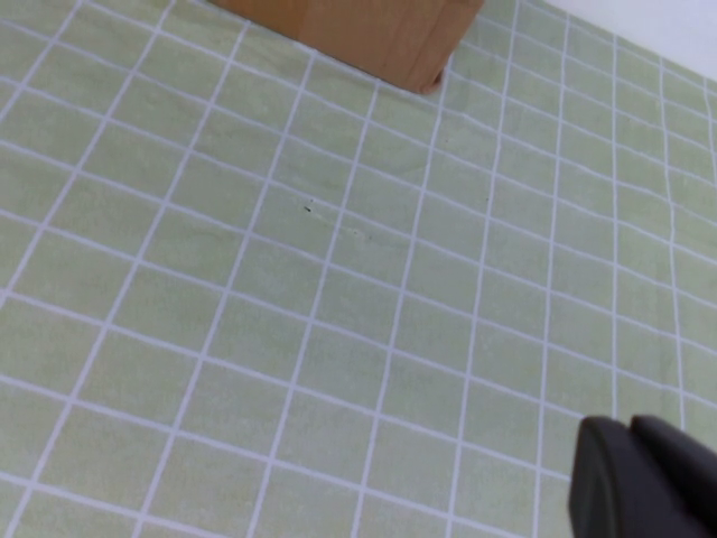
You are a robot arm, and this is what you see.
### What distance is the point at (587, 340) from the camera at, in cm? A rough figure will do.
45

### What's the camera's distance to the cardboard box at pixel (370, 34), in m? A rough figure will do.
0.47

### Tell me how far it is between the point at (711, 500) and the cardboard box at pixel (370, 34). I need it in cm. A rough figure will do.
43

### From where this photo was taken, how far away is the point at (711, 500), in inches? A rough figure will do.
3

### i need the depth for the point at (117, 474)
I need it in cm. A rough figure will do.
32

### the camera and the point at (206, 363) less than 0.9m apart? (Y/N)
Y

